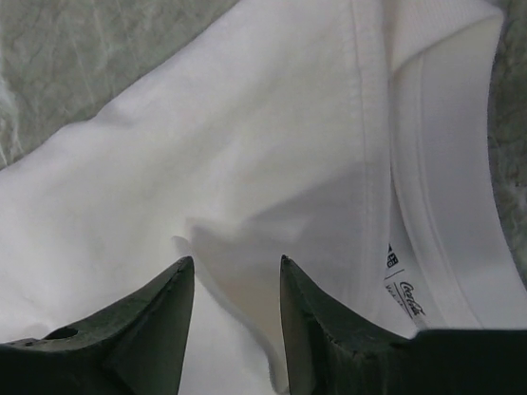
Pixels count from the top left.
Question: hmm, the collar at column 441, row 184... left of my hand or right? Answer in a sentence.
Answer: Relative to my fingers, the collar at column 441, row 184 is on my right.

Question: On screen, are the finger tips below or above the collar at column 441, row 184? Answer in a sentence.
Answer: In the photo, the finger tips are below the collar at column 441, row 184.

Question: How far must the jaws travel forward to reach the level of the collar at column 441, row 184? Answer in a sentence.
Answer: Looking down the gripper's axis, the fingertips are behind the collar at column 441, row 184 by 0.014 m.

